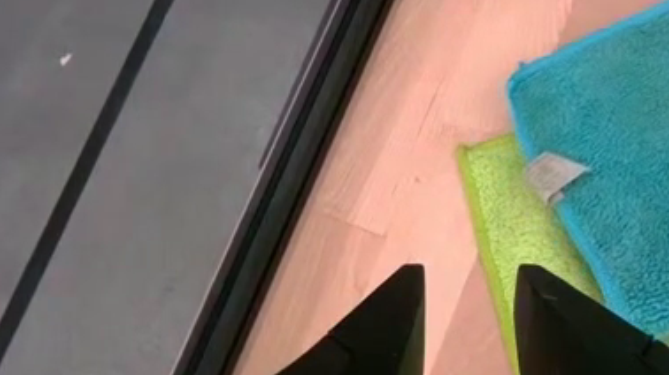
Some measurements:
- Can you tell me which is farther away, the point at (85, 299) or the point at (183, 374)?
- That's the point at (85, 299).
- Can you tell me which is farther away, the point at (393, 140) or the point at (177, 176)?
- That's the point at (177, 176).
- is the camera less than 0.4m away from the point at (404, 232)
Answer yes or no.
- yes
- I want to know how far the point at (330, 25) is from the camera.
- I'd estimate 0.327m.
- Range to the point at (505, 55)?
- Estimated at 0.290m.
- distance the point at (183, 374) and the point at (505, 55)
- About 0.233m, straight-line.
